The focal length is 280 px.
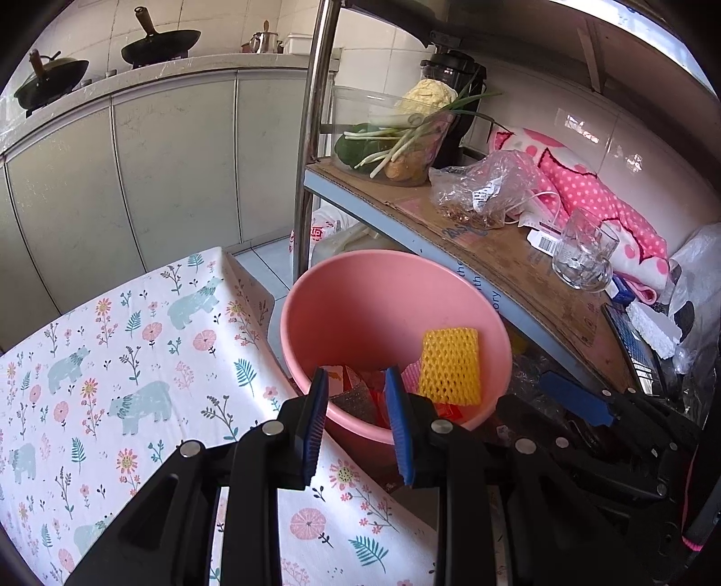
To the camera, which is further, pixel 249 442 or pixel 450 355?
pixel 450 355

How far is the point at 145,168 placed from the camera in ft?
1.840

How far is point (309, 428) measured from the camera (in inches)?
3.19

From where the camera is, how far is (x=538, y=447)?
6.2 cm

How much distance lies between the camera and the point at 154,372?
0.596ft

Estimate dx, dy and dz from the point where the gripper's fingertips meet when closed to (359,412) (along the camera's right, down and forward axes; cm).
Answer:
(0.2, 8.5, 17.1)

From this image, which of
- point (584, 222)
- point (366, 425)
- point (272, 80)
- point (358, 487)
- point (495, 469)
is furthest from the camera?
point (272, 80)

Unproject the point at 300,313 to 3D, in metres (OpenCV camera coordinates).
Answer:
(-0.055, 0.007, 0.261)

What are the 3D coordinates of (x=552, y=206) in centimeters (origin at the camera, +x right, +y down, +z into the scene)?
(34.3, -17.7, 38.2)

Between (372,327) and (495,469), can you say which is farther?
(372,327)

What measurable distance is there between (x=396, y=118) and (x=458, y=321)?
1.009ft

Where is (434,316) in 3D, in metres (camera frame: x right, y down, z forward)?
(0.099, 0.013, 0.354)

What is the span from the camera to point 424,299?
348 millimetres

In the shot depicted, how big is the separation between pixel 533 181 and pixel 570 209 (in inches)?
8.46

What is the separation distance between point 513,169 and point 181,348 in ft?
1.333

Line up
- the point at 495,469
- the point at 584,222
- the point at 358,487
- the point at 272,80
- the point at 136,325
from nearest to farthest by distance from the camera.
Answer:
1. the point at 495,469
2. the point at 358,487
3. the point at 136,325
4. the point at 584,222
5. the point at 272,80

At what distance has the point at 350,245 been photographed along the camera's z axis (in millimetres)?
548

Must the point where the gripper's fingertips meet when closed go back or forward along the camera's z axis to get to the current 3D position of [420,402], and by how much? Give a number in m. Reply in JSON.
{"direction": "back", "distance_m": 0.036}

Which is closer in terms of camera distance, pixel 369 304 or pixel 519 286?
pixel 519 286

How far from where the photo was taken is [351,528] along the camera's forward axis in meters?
0.129

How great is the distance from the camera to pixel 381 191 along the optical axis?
0.401 metres

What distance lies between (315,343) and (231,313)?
0.356 ft

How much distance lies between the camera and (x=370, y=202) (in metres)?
0.385

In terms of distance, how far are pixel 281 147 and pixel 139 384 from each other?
3.057 ft

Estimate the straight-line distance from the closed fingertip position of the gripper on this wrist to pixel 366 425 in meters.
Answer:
0.064

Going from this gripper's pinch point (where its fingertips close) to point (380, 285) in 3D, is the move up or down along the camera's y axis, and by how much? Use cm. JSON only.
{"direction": "up", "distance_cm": 6.1}
